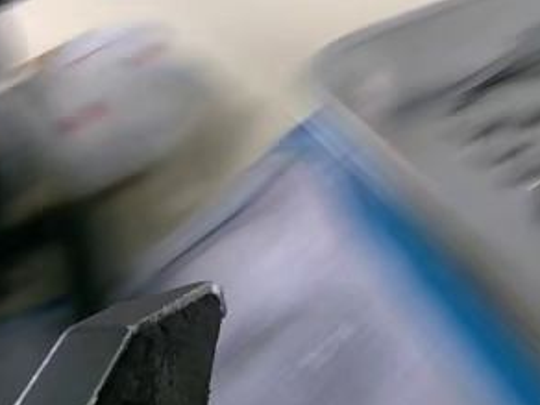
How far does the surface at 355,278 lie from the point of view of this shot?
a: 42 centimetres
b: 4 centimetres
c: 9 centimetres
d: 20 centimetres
d

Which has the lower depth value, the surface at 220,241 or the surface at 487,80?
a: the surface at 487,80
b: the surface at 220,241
b

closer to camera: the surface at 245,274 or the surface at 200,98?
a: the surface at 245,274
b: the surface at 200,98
a

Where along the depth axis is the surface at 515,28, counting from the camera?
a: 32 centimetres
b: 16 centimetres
a

